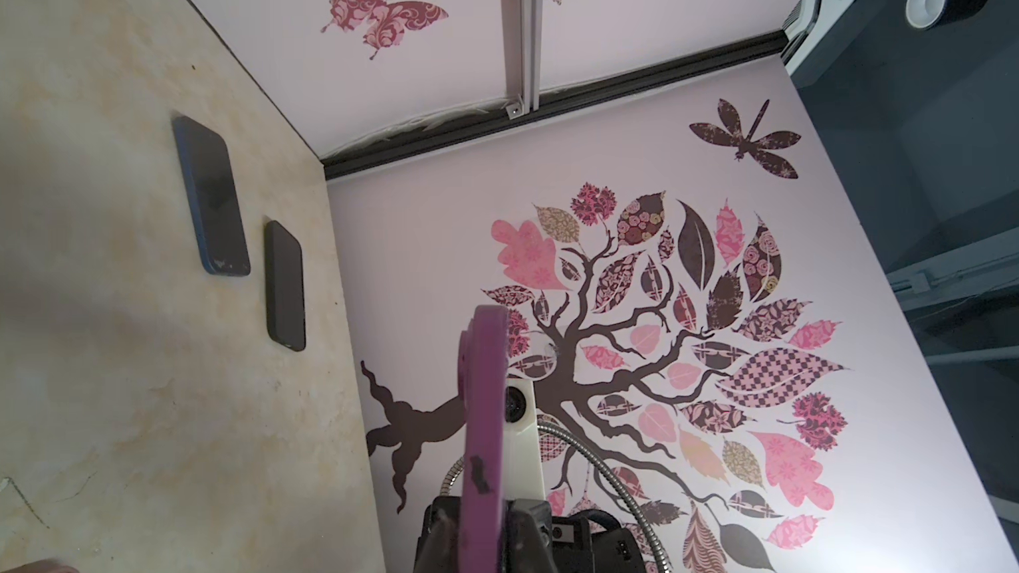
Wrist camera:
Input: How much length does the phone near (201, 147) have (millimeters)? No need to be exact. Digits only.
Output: 147
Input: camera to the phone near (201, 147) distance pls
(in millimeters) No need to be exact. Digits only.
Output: 445
